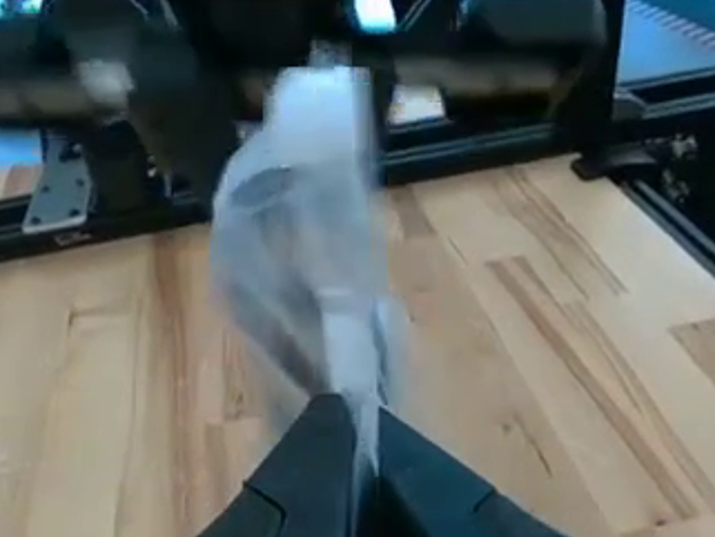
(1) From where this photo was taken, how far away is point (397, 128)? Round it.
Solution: It's 0.62 m away.
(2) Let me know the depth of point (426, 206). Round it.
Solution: Around 0.56 m.
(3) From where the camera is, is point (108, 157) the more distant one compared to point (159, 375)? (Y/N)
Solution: Y
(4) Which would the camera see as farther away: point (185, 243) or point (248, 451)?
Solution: Point (185, 243) sits farther back.
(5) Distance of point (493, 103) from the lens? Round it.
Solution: 0.22 m from the camera.
